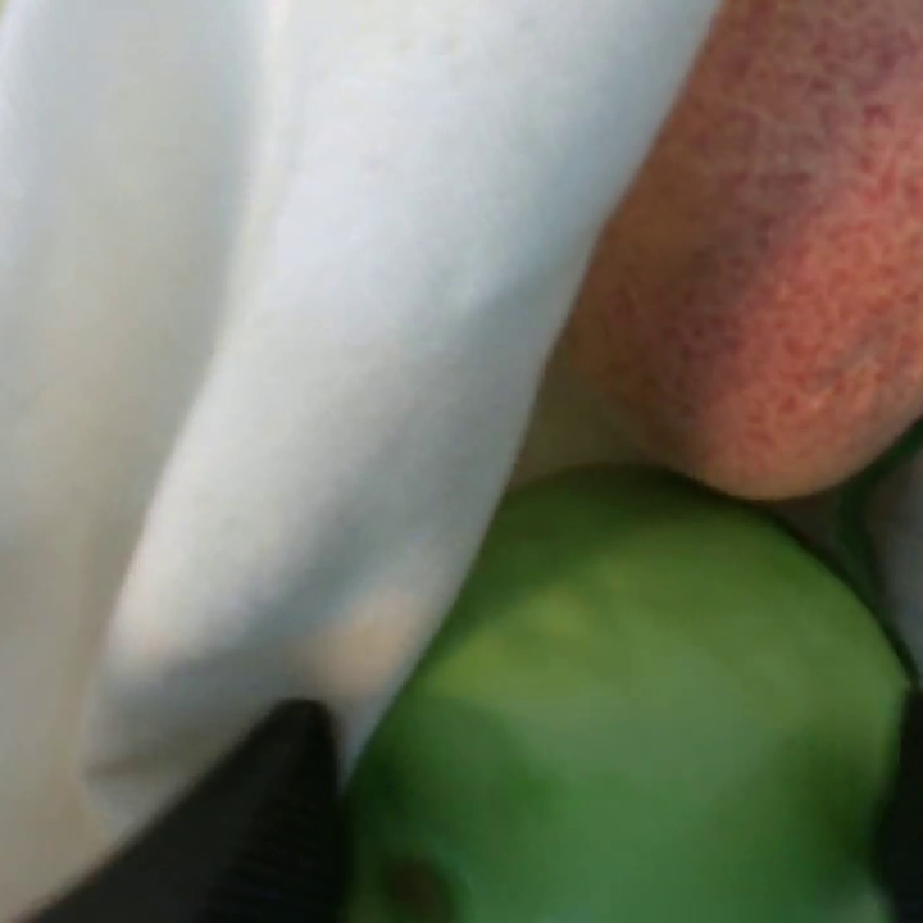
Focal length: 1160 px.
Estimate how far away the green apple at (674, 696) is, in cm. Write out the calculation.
Actual size ≈ 5.0 cm
Endpoints: (401, 696), (908, 696)
Apparent size = 908 − 401 = 507 px
Distance from the camera = focal length × actual size / apparent size = 1160 × 5.0 / 507 = 11.4 cm
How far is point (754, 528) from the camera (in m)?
0.123
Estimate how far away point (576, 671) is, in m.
0.106
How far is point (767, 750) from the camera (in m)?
0.106
